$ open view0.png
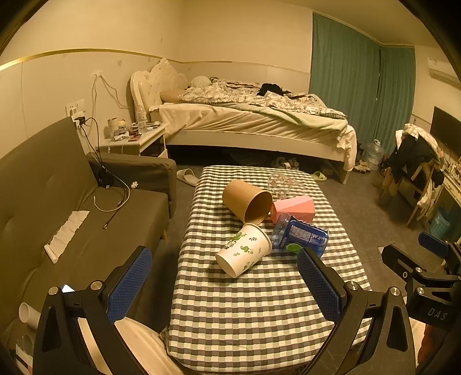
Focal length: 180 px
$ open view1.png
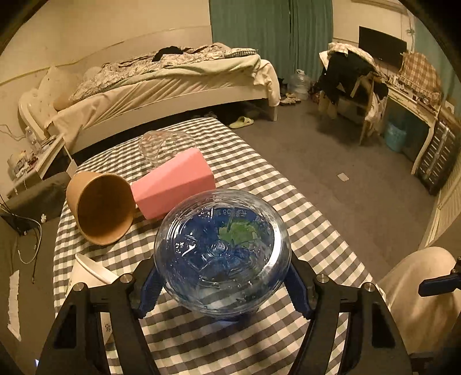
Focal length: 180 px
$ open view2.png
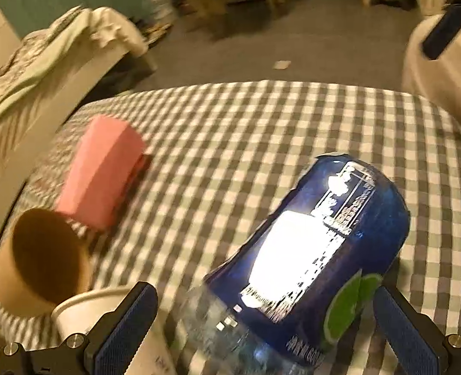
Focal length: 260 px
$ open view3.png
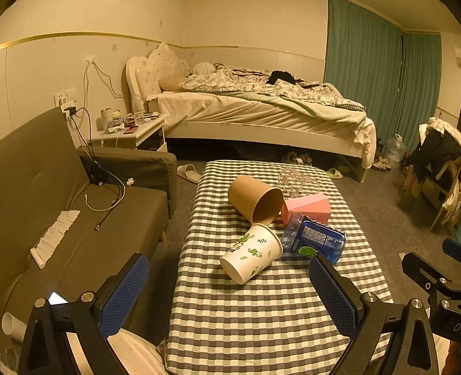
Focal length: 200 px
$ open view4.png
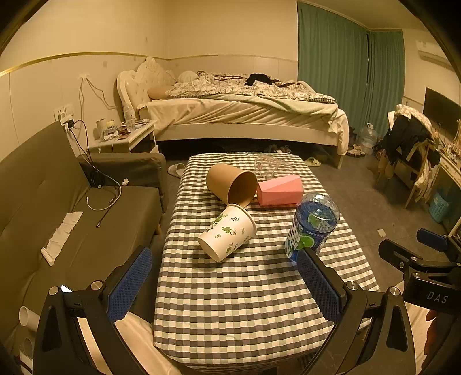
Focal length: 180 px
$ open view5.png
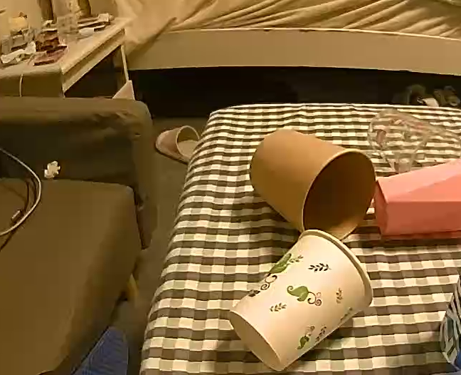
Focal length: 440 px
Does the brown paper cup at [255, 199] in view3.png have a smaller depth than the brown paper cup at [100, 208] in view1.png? No
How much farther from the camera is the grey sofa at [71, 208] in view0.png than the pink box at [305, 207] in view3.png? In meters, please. 0.280 m
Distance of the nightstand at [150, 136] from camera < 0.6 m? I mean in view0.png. No
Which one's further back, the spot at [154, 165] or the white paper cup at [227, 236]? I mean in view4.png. The spot at [154, 165]
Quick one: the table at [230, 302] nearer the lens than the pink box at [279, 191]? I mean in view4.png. Yes
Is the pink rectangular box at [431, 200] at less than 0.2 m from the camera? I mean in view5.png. No
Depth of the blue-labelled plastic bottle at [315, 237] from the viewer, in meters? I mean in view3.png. About 0.291 m
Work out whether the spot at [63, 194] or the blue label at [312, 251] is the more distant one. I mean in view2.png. The spot at [63, 194]
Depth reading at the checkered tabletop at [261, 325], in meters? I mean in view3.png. About 0.222 m
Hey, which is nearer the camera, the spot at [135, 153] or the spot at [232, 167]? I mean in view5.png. The spot at [232, 167]
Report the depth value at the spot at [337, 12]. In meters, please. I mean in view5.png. About 1.335 m
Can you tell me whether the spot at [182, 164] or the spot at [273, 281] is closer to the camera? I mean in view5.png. The spot at [273, 281]
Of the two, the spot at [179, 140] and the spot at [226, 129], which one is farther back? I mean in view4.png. The spot at [179, 140]
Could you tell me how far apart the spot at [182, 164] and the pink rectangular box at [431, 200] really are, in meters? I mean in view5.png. About 1.153 m
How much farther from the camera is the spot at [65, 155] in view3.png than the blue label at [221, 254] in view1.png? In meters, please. 0.582 m
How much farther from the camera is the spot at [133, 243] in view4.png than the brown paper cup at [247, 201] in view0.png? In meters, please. 0.225 m
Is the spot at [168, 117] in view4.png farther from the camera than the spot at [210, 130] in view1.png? Yes
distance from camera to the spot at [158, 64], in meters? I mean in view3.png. About 1.544 m
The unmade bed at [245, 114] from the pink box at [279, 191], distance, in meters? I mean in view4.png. About 1.170 m
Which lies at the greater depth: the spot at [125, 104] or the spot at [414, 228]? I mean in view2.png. The spot at [125, 104]
